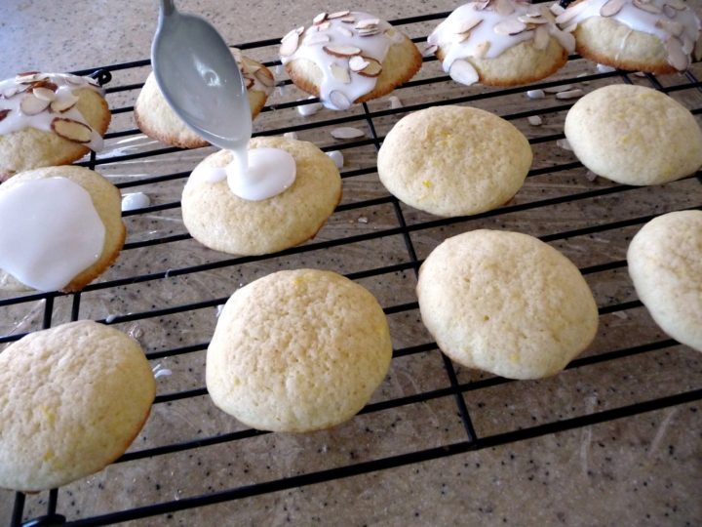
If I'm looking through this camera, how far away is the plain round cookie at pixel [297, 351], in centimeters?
The depth is 28.2 cm.
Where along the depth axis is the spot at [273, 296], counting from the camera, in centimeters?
I'd estimate 29.7 cm.
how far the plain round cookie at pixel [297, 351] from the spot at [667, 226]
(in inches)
5.5 in
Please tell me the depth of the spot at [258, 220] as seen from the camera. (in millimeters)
Estimated at 319 mm.
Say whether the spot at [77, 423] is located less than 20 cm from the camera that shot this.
No
